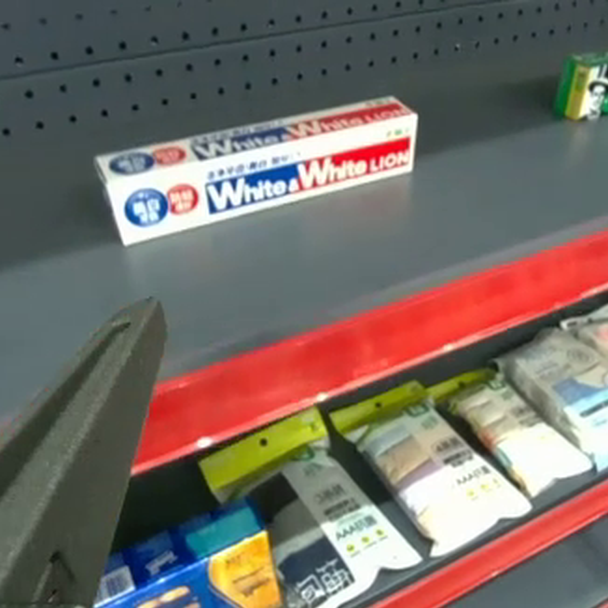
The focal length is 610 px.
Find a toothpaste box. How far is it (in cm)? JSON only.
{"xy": [198, 179], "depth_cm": 38.3}
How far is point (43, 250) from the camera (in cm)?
38.5
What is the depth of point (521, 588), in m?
1.089
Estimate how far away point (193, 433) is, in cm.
32.1
